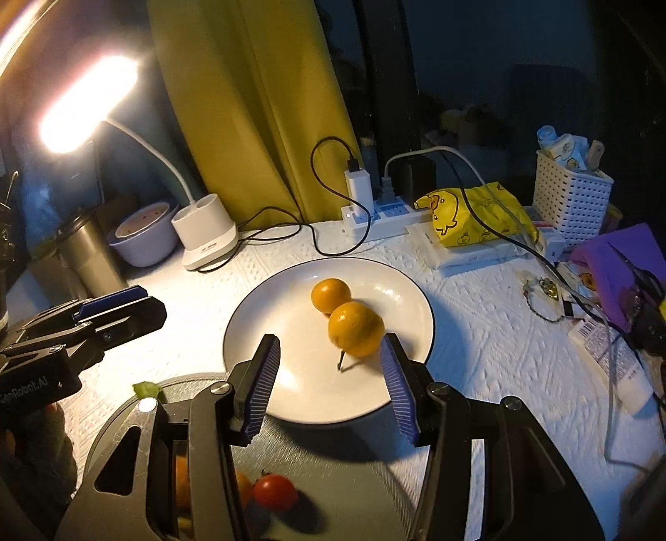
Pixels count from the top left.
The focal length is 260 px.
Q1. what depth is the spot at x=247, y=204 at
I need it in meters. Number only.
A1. 0.401

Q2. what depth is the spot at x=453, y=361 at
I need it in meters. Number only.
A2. 0.183

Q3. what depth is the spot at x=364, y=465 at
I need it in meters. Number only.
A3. 0.134

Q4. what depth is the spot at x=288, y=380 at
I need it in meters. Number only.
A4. 0.194

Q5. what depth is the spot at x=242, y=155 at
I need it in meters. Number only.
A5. 0.329

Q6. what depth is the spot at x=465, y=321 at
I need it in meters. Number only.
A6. 0.209

